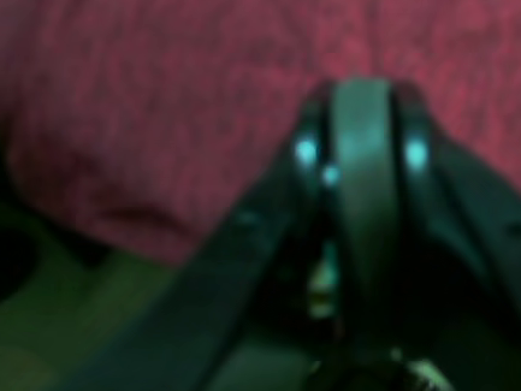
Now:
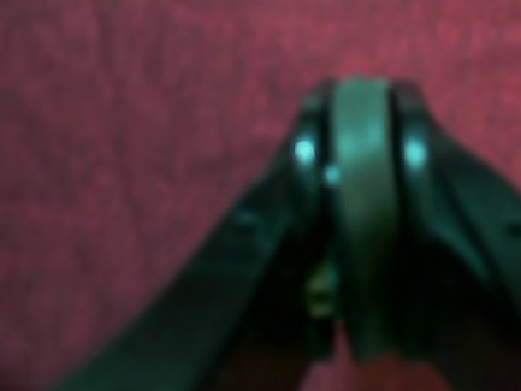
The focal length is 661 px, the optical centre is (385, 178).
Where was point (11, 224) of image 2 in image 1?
[251, 87]
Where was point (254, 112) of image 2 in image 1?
out of view
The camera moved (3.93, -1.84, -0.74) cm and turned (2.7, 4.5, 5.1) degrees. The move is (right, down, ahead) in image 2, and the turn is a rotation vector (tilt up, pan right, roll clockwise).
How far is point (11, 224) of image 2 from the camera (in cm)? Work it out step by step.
In image 1: (251, 87)
Lens distortion: small
Without the rotation = (251, 87) rotated by (-2.7, -4.5, -5.1) degrees = (190, 132)
Disparity in x = 190 - 11 = 179 px
Pixels from centre = 190 - 385 = -195 px
Depth = (focal length × move right - pixels from centre × move ahead) / disparity = (661 × 3.93 - (-195) × (-0.74)) / 179 = (2597.73 - 144.3) / 179 = 2453.43 / 179 = 13.7 cm
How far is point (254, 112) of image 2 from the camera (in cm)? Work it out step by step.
In image 1: out of view, so can't triangulate
Depth ≈ 13.4 cm
